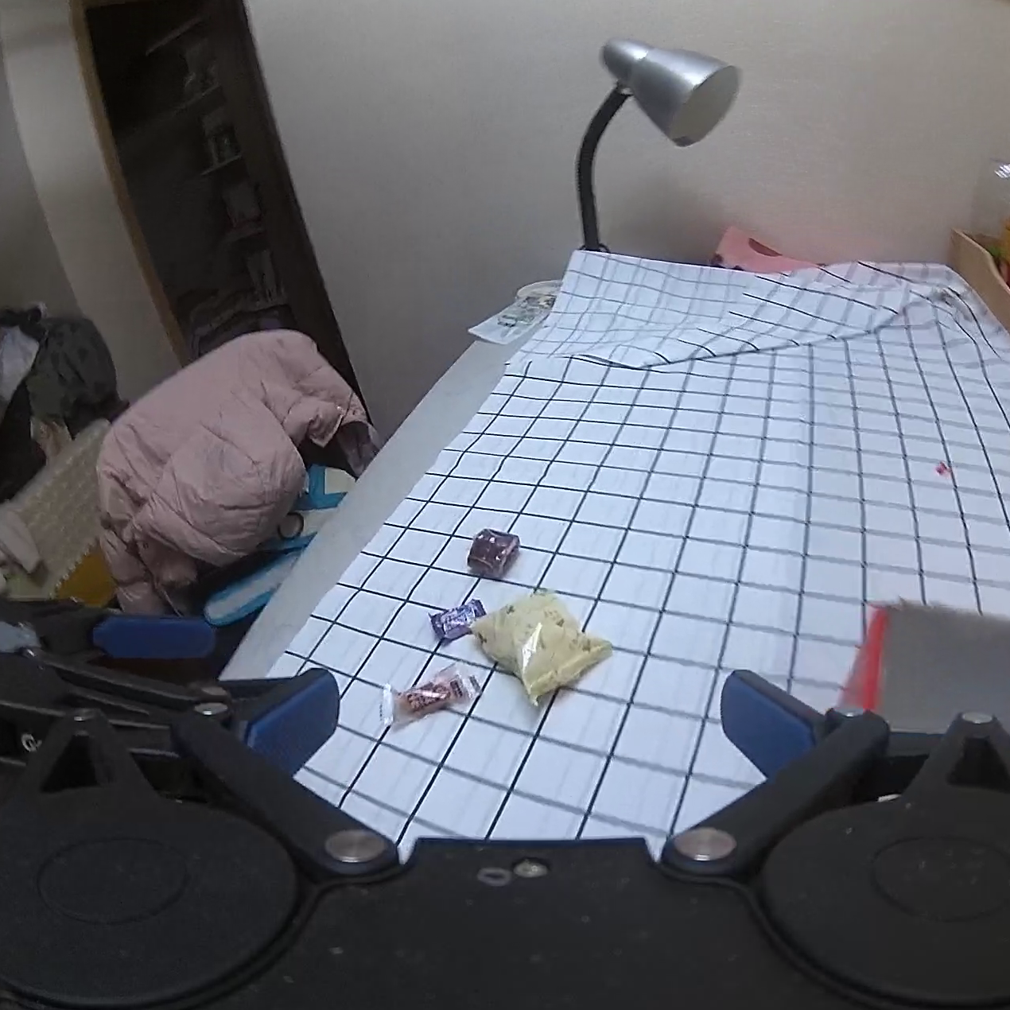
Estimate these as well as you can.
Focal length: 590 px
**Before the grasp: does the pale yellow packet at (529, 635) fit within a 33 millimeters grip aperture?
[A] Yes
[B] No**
[B]

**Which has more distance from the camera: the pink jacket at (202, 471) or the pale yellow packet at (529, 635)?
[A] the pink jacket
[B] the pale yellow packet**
[A]

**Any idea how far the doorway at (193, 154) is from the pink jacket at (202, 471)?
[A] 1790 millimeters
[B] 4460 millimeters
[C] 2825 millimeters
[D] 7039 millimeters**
[C]

